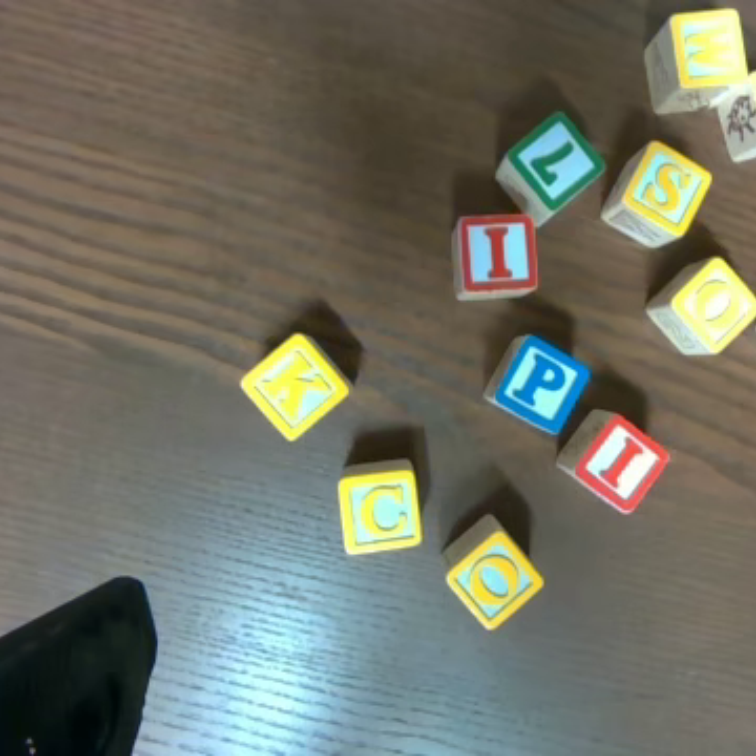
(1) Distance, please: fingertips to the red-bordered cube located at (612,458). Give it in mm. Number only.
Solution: 186
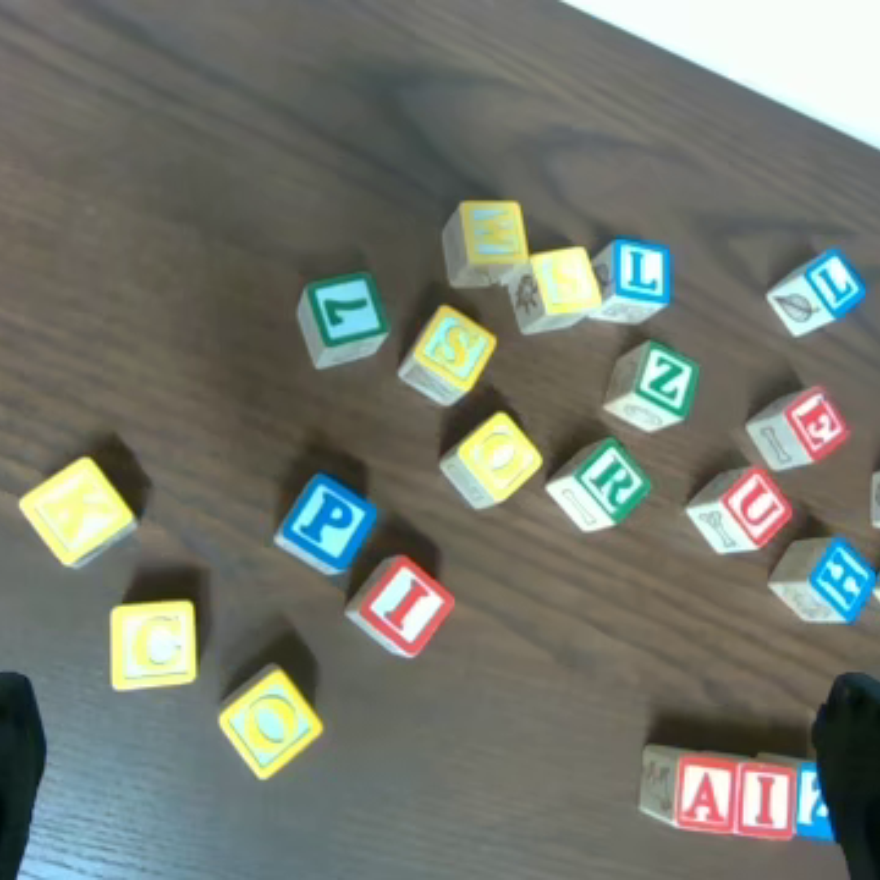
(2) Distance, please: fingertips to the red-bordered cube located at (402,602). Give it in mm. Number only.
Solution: 227
